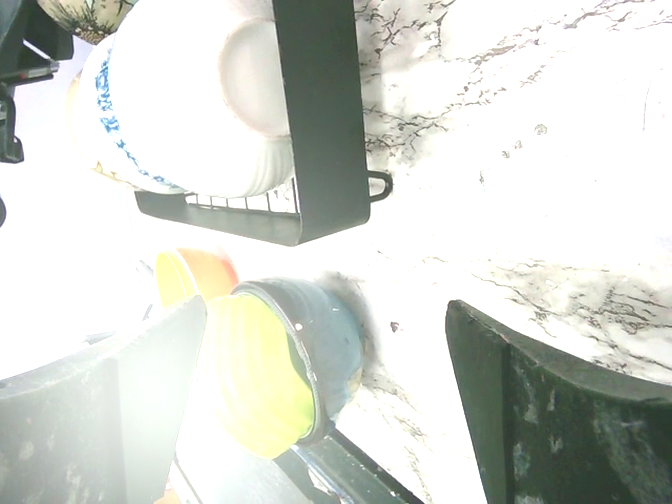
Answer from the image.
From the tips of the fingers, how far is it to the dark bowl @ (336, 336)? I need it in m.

0.13 m.

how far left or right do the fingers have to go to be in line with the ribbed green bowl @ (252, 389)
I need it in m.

0.04 m to the left.

